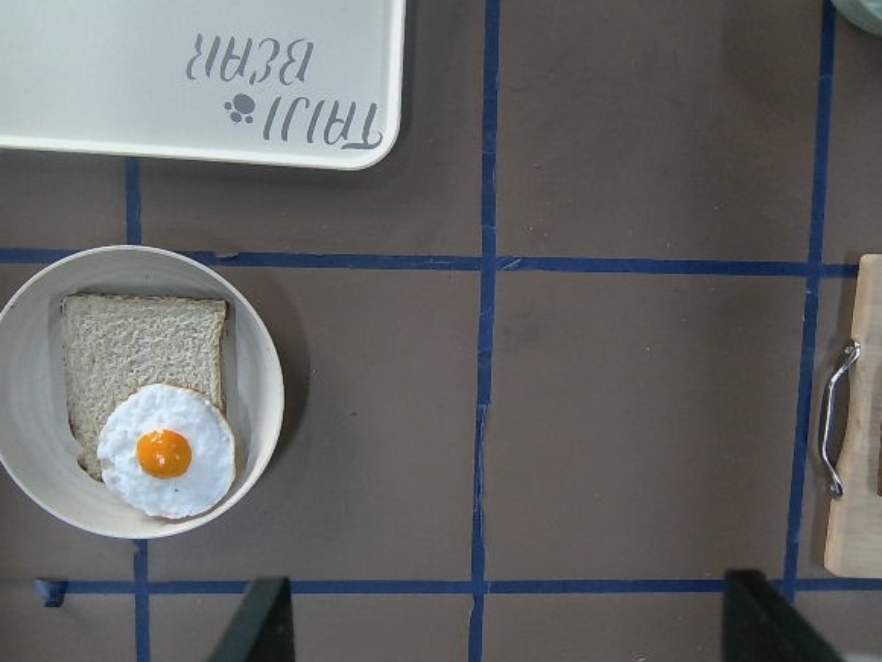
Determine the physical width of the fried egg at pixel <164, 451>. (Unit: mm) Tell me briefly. About 91 mm.
